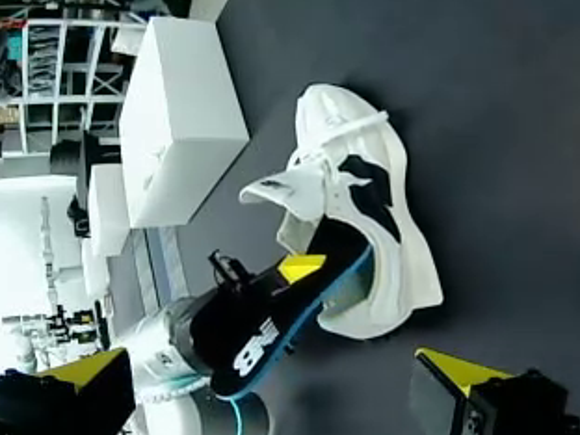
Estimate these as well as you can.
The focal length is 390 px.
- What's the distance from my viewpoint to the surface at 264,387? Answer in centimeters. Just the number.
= 68.8
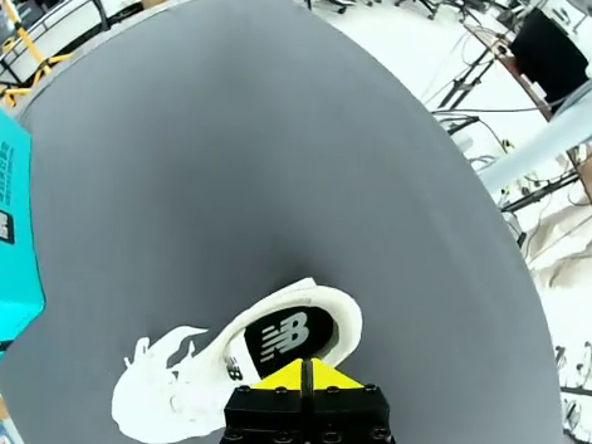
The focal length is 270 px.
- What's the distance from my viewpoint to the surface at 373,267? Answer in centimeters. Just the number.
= 29.9
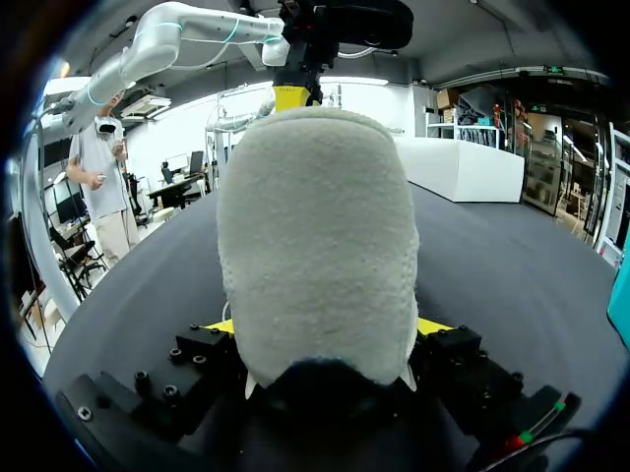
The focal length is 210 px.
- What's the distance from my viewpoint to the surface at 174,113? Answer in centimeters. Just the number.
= 324.4
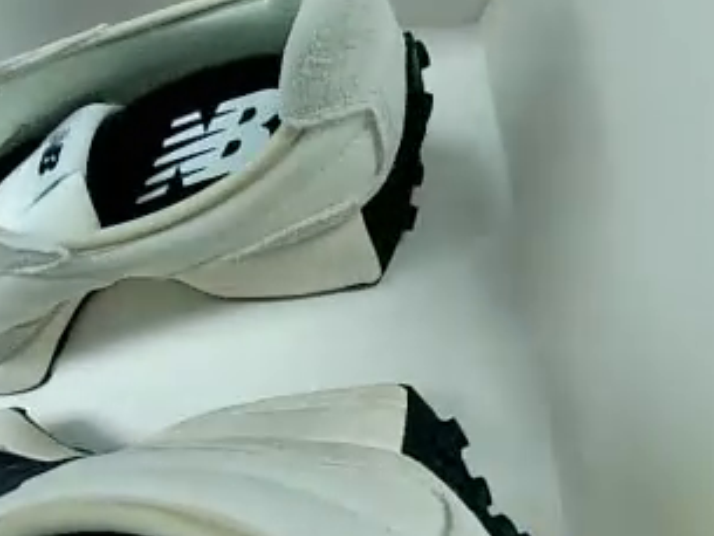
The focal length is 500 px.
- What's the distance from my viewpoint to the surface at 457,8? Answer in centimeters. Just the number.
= 19.8
